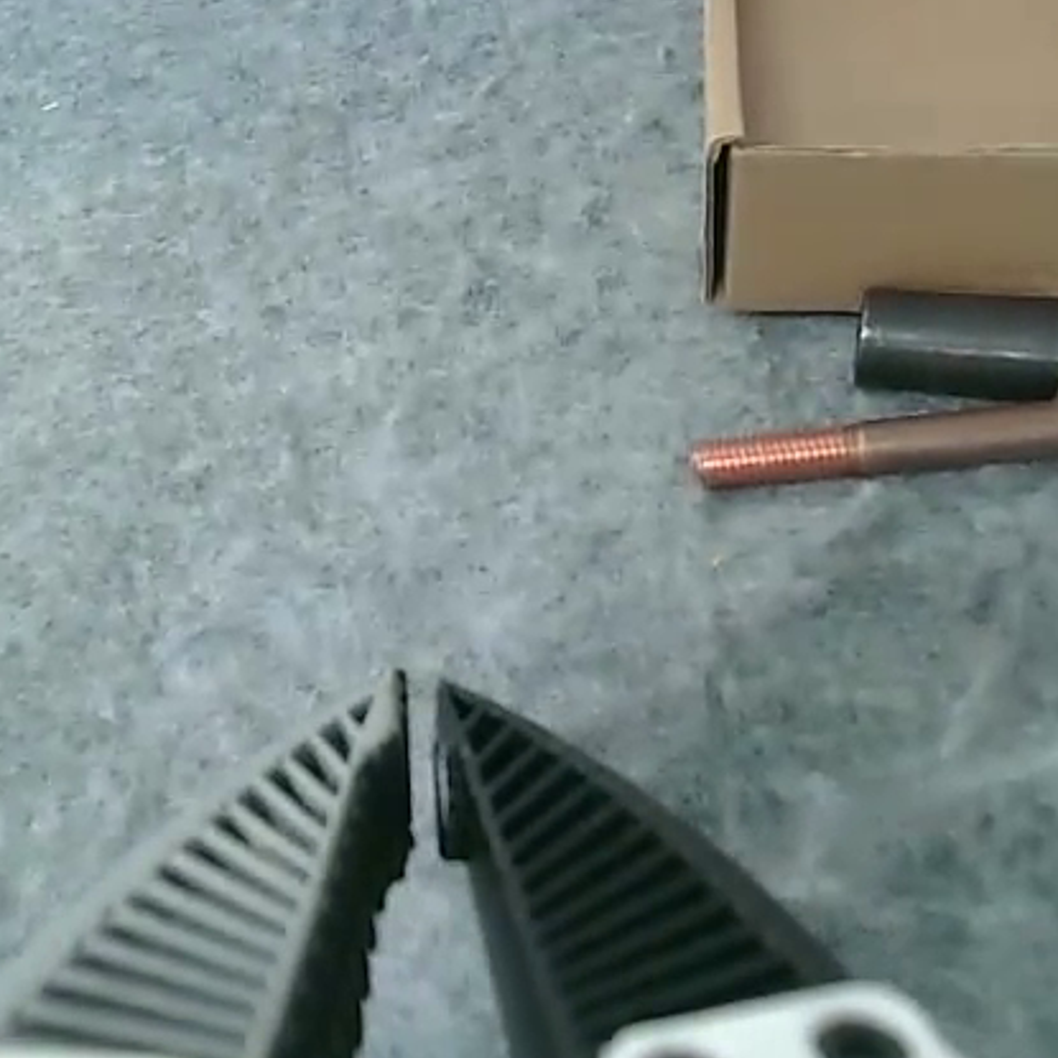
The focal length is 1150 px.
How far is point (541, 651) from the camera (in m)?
0.198
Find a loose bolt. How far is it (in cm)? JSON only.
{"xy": [913, 439], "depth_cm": 20.1}
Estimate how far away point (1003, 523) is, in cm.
19.8
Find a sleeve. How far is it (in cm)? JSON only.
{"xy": [962, 345], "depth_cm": 20.5}
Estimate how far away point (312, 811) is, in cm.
10.6
